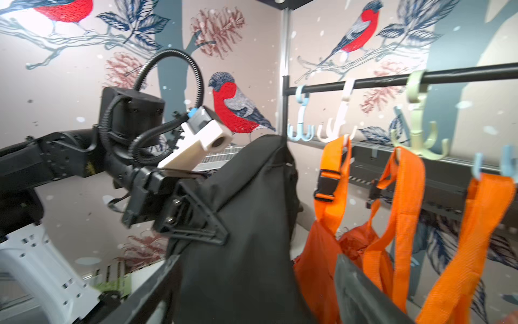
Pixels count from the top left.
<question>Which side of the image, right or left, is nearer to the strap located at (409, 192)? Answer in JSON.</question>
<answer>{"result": "right"}</answer>
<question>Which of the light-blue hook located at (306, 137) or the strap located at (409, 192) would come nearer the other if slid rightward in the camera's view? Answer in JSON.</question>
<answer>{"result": "the light-blue hook"}</answer>
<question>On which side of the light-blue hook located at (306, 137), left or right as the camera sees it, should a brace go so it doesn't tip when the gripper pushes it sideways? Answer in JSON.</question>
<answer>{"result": "right"}</answer>
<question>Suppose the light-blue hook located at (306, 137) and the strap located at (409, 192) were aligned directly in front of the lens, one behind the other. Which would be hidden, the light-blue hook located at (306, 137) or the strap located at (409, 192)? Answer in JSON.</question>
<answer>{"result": "the light-blue hook"}</answer>
